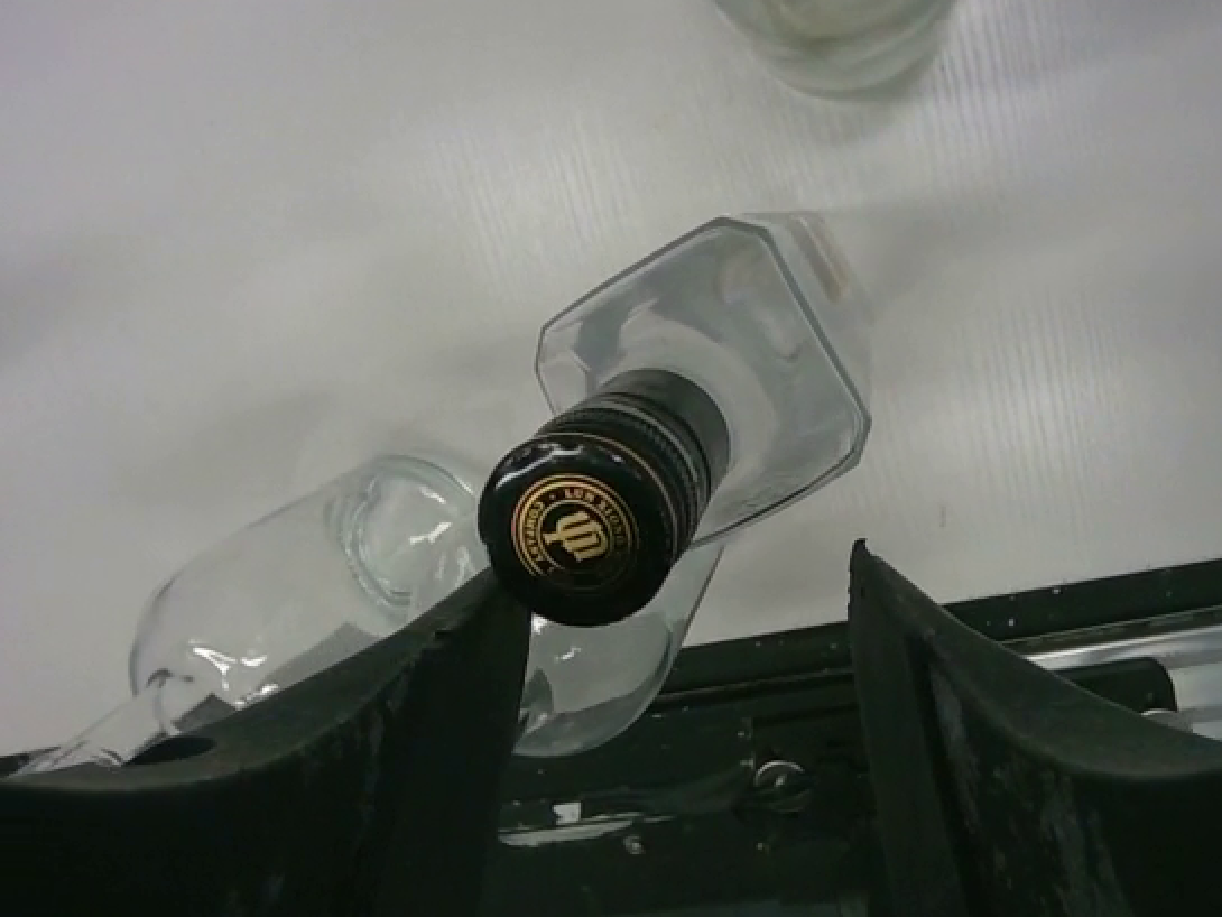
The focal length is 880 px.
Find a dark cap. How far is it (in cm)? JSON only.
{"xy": [590, 507], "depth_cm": 11.9}
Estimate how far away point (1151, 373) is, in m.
0.367
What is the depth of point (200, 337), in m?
0.439
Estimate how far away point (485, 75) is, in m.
0.378
